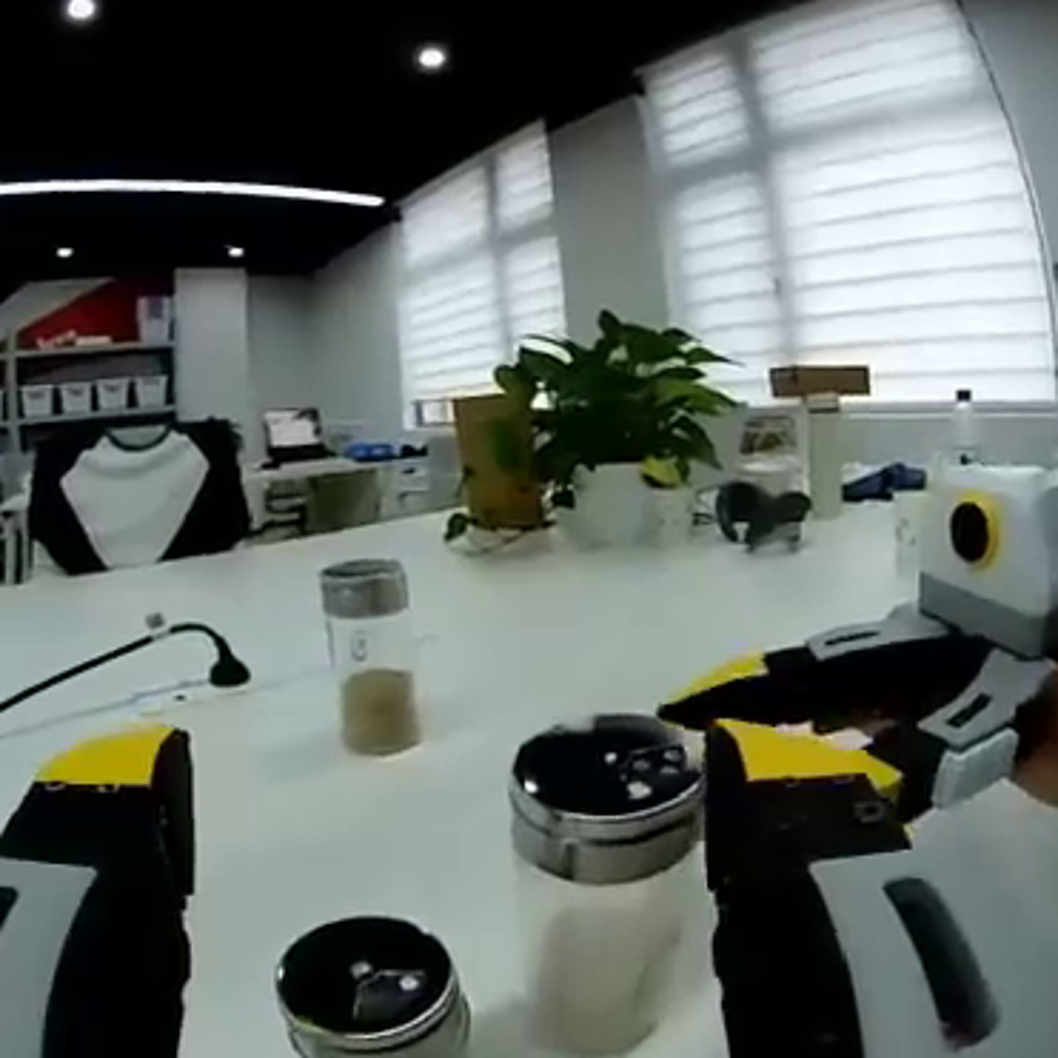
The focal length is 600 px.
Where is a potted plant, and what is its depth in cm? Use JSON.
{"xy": [620, 406], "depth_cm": 87.6}
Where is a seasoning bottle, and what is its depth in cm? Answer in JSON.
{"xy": [360, 591], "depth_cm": 35.4}
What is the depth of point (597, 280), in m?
2.868
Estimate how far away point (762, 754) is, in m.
0.091
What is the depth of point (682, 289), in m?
2.497
